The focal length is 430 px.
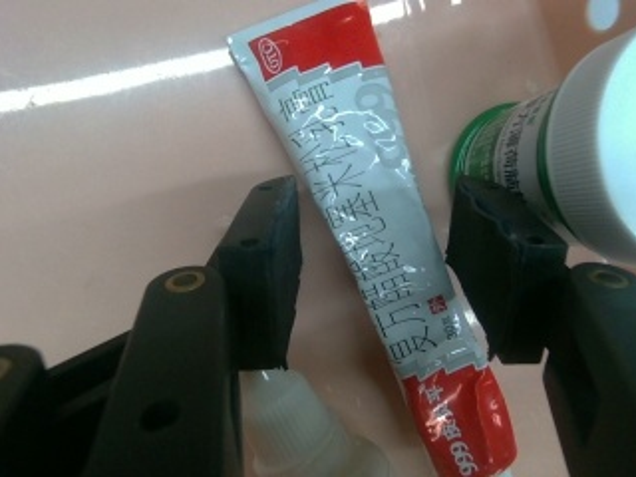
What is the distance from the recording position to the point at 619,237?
0.063 meters

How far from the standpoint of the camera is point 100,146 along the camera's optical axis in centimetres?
10.4

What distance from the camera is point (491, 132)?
9.0 centimetres

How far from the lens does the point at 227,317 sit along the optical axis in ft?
0.222

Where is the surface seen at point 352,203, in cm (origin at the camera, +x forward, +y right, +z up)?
(9.5, 0.8, 0.8)

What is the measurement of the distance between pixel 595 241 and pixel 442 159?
2.10 inches

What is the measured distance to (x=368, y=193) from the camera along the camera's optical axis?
0.310 ft

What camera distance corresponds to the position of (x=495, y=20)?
0.364ft

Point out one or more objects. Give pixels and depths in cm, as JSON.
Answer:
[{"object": "red-and-silver tube", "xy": [370, 211], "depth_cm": 9.5}]

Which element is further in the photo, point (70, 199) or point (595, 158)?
point (70, 199)

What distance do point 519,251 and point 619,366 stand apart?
0.071ft

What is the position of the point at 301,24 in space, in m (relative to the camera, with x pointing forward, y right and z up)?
(0.098, -0.004, 0.049)

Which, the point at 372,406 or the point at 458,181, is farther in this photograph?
the point at 372,406

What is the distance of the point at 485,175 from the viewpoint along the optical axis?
0.293 feet

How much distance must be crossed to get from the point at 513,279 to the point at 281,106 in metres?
0.063

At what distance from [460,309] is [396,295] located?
0.015 m

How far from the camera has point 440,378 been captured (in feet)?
0.315
